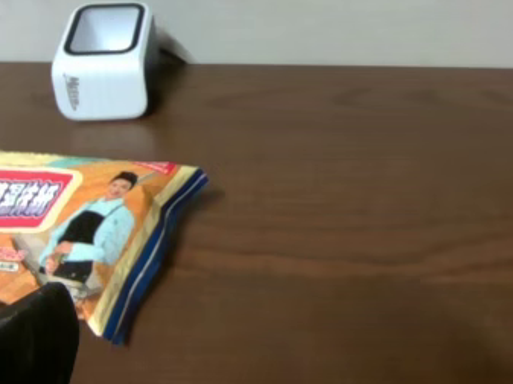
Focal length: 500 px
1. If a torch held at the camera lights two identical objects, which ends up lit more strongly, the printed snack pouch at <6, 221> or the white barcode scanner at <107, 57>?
The printed snack pouch.
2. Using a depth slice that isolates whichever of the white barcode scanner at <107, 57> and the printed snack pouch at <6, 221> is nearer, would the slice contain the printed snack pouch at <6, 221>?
Yes.
